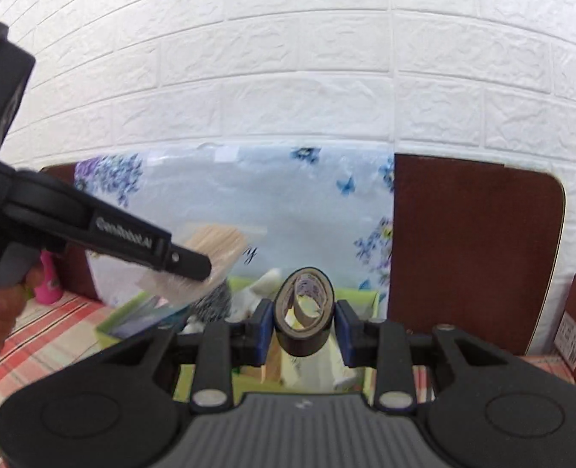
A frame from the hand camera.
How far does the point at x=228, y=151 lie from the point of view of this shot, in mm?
356 millimeters
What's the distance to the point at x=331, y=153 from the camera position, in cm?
32.4 centimeters
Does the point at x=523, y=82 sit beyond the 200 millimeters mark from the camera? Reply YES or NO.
YES
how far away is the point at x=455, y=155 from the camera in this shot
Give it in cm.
30.3 centimeters
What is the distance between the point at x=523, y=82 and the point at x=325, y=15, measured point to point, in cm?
23.9 centimeters
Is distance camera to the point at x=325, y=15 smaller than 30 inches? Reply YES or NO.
YES
